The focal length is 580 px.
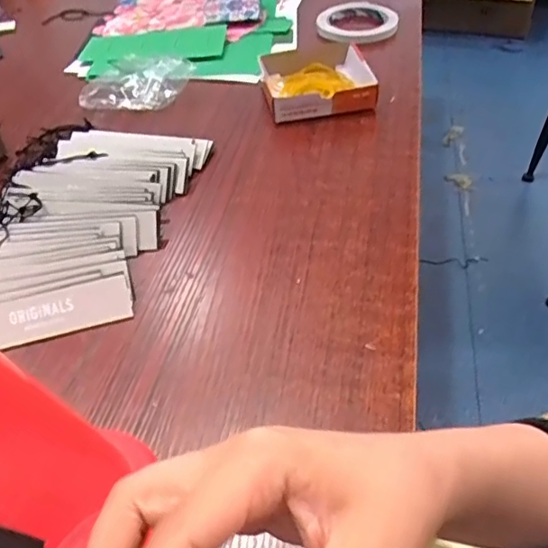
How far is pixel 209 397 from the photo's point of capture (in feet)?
1.208

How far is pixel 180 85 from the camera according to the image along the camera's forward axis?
63.9 centimetres

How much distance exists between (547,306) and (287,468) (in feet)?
4.631

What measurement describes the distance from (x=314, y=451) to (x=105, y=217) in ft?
1.093

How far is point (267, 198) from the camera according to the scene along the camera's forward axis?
0.510 m

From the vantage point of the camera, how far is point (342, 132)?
57.8 centimetres

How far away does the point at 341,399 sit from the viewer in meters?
0.362

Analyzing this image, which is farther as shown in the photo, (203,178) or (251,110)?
(251,110)

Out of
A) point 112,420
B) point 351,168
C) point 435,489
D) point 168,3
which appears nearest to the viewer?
point 435,489

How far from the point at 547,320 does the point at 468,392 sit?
1.143 ft

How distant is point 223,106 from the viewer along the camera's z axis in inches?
23.79

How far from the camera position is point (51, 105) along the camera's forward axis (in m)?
0.652

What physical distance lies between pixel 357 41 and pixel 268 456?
0.660 m

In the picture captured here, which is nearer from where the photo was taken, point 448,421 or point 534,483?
point 534,483

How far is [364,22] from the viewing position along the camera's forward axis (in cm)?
74.8

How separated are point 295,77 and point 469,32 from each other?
235.2cm

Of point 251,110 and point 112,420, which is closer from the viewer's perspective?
point 112,420

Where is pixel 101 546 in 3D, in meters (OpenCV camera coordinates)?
(-0.052, 0.083, 0.175)

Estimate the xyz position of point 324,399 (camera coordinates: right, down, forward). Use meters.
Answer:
(0.032, 0.079, 0.364)

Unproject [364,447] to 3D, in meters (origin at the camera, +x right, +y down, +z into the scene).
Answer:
(0.031, 0.060, 0.199)

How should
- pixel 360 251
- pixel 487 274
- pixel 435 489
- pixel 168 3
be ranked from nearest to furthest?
pixel 435 489 < pixel 360 251 < pixel 168 3 < pixel 487 274

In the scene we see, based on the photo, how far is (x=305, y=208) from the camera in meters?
0.490

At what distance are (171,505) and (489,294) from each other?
1403mm
